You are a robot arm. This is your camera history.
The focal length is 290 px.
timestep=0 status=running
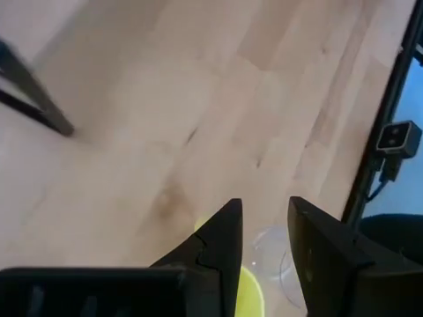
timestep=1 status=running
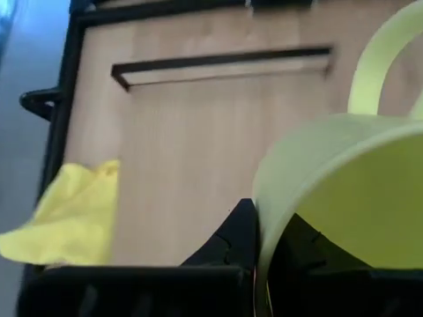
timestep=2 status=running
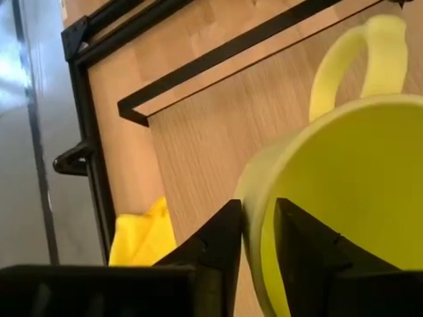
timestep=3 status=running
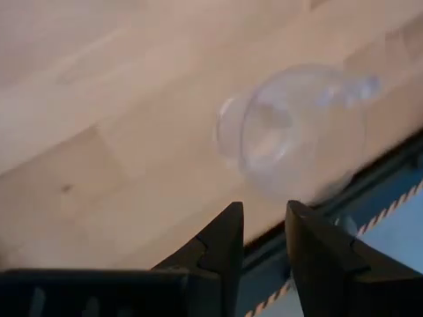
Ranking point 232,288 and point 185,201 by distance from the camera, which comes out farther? point 185,201
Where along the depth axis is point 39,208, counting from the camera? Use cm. 19.8
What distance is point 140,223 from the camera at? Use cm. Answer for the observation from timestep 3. 21.5
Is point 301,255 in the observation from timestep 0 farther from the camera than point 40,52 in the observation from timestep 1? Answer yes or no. no
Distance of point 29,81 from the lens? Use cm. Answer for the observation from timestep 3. 18.6
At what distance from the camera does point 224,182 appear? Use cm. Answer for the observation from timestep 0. 32.7
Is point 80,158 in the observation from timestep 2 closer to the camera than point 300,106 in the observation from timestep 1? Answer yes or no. no
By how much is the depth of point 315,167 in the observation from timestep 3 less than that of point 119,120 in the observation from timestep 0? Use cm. 5.9
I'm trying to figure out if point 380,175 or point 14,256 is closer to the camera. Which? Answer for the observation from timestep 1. point 380,175
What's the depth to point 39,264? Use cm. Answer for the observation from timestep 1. 38.5
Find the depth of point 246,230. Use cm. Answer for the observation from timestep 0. 7.5
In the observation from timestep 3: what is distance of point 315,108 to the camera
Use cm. 23.2
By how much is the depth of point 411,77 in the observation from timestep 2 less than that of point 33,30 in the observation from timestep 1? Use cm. 178.6
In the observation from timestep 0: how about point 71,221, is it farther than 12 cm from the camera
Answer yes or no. yes
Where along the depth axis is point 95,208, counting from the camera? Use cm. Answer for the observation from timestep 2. 43.2
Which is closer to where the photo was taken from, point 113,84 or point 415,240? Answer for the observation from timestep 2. point 415,240
